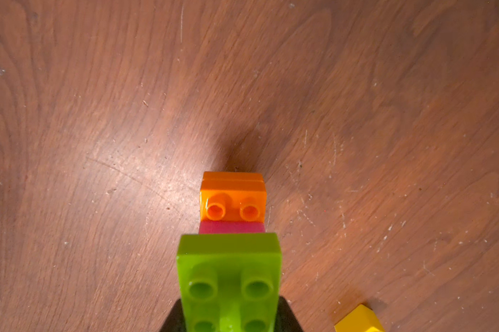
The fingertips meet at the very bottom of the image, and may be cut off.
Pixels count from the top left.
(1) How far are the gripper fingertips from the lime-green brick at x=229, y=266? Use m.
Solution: I estimate 0.033 metres.
